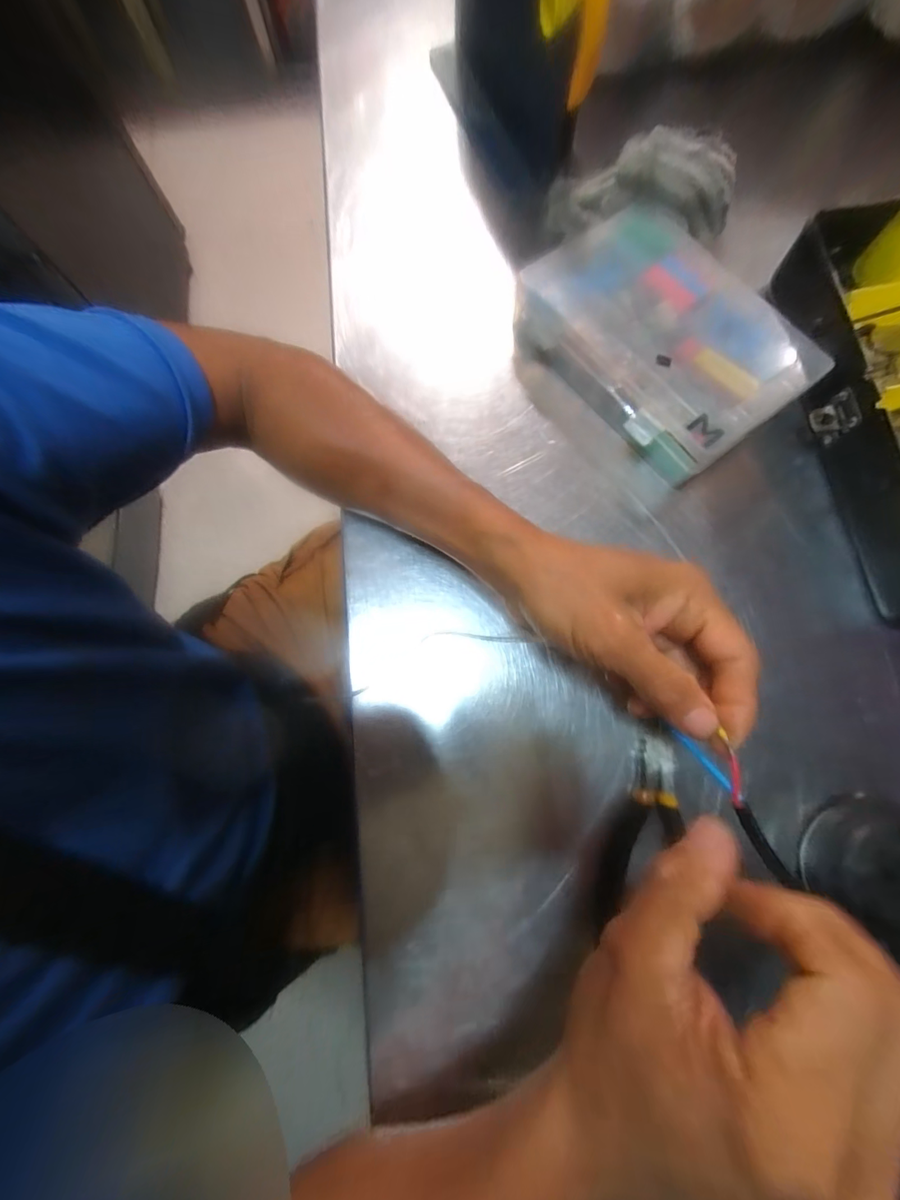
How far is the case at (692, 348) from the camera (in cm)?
32.6
